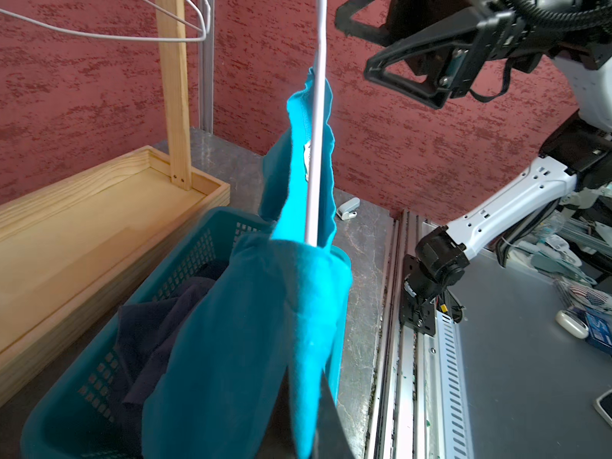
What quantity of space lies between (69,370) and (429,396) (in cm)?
48.2

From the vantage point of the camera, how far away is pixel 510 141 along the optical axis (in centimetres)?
64.8

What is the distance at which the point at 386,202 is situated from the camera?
0.844m

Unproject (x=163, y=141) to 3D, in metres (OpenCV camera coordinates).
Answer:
(-0.418, -0.241, 0.752)

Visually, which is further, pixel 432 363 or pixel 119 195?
pixel 119 195

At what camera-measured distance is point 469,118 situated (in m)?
0.651

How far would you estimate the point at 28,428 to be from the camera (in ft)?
0.681

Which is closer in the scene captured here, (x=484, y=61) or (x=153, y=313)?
(x=484, y=61)

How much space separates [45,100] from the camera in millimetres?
458

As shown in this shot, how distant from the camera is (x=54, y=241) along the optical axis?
1.442 ft

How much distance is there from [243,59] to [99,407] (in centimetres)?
80.9

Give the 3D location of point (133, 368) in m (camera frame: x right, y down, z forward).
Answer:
(-0.181, 0.137, 0.270)

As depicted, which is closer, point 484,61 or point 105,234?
point 484,61

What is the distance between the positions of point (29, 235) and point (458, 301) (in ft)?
2.800

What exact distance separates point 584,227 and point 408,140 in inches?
36.32

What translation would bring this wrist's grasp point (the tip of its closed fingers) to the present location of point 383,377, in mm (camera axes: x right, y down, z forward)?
(130, 183, 339)

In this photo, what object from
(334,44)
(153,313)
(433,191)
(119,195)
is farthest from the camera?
(433,191)

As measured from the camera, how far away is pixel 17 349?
0.285 metres

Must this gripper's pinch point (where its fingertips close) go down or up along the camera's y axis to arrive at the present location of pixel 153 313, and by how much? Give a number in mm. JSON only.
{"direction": "down", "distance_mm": 42}

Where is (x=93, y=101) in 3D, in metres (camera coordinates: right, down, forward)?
(-0.446, -0.252, 0.534)

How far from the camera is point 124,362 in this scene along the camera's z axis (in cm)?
26.6

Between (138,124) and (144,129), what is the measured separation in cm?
2.5

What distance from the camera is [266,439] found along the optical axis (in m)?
0.064

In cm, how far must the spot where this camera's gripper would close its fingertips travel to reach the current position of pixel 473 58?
24.1

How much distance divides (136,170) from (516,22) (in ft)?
2.307

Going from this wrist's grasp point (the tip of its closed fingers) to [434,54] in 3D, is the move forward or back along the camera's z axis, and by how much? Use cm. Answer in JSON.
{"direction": "forward", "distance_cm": 11.7}

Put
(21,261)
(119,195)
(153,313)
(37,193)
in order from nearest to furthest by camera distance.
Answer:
(153,313), (21,261), (37,193), (119,195)
